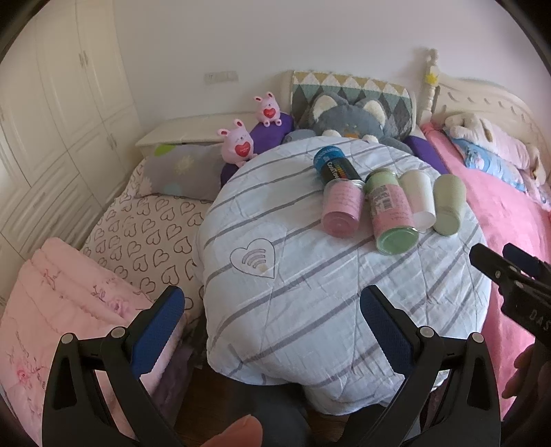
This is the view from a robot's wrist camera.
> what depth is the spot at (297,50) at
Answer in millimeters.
904 millimeters
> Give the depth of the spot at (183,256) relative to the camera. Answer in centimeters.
83.0 centimeters
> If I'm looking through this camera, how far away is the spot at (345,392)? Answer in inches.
7.1 inches
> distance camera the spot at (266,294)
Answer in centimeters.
25.8 centimeters
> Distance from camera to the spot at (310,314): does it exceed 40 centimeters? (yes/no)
no
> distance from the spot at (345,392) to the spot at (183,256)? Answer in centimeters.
79.5 centimeters
